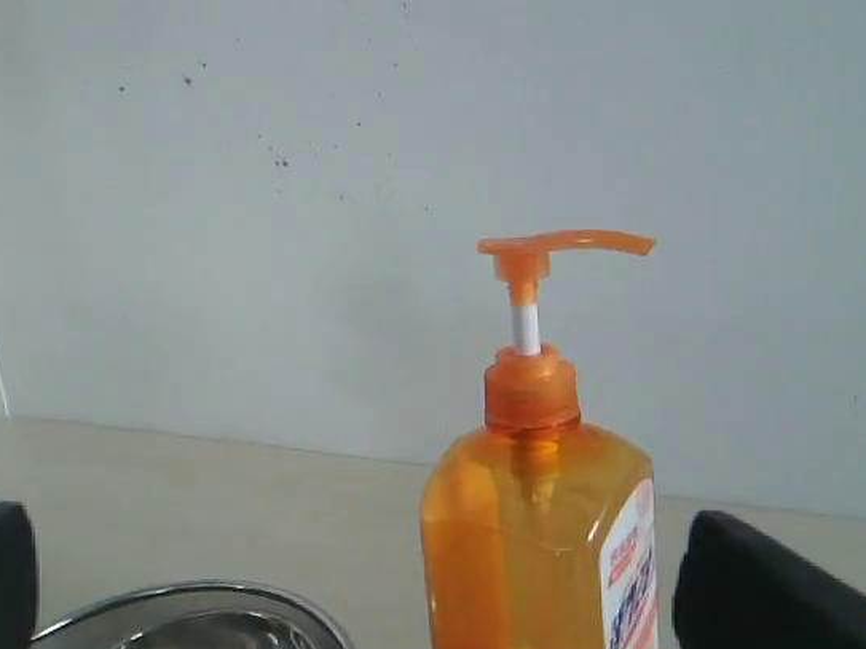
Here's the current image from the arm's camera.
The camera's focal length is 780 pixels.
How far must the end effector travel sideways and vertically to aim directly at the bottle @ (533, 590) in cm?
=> 6.1 to the right, 10.9 down
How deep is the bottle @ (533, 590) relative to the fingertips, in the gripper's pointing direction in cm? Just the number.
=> 13.3
